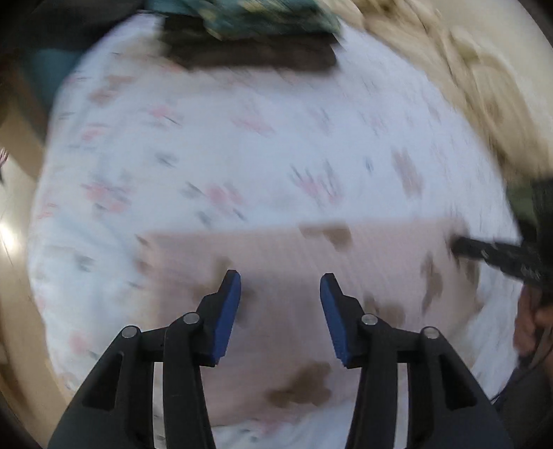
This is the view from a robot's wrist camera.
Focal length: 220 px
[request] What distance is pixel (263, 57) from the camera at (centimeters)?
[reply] 26.2 centimeters
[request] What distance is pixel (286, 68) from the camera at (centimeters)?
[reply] 28.3 centimeters
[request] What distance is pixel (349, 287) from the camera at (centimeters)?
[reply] 18.1 centimeters
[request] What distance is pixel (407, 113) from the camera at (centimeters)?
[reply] 32.1 centimeters
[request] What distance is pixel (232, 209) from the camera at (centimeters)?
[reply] 18.5 centimeters
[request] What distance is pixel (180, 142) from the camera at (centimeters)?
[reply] 19.5 centimeters
